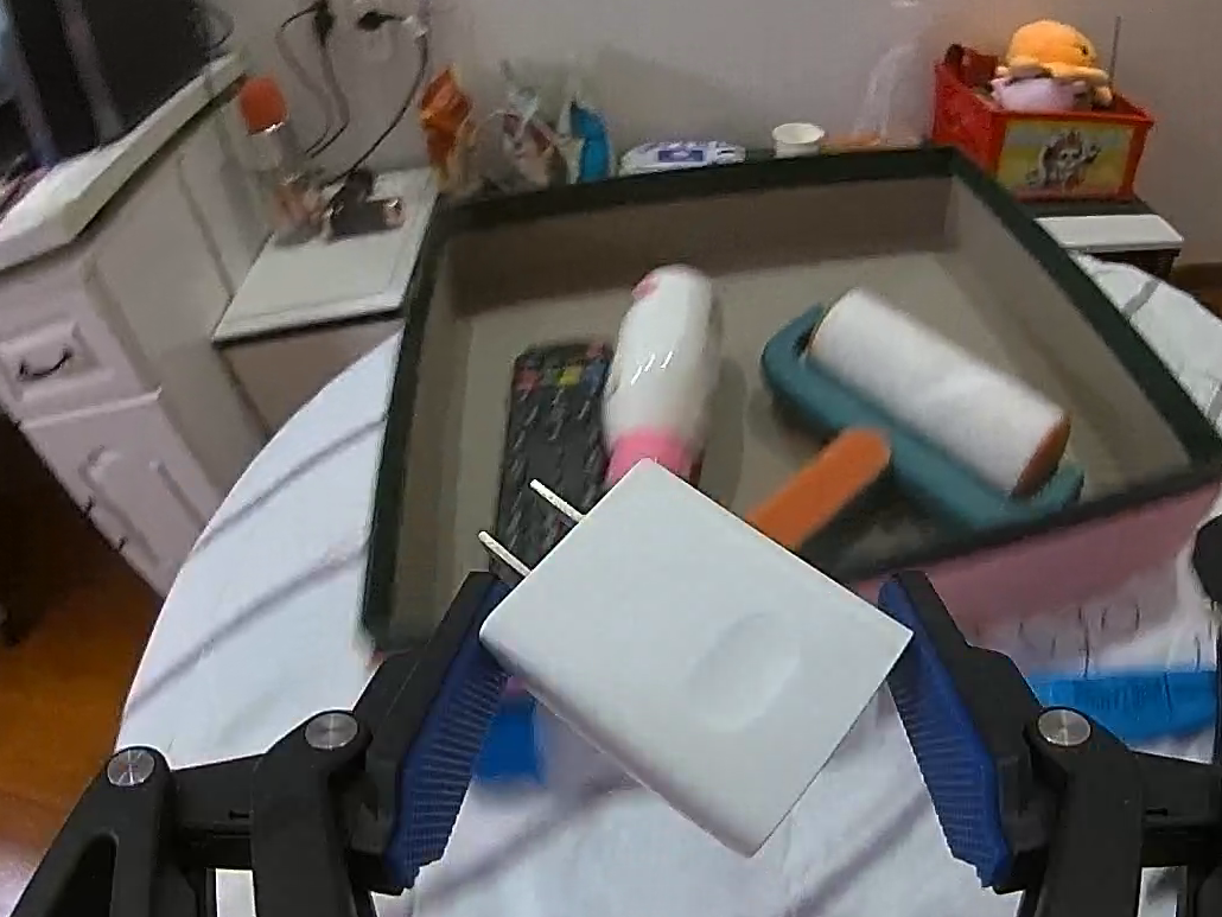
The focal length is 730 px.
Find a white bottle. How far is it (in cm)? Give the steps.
Location: (663, 367)
Edge pixels: (611, 369), (712, 388)
Size in the image = √((712 - 611)² + (388 - 369)²) = 103 px
Actual size ≈ 3.7 cm
Distance = focal length × actual size / size in the image = 730 × 3.7 / 103 = 26.2 cm
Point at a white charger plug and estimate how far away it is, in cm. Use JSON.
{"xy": [704, 655], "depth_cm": 9.4}
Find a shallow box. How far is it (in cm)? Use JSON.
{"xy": [915, 227], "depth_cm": 38.1}
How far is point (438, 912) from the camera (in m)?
0.162
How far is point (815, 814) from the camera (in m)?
0.185
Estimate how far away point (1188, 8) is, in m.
0.989
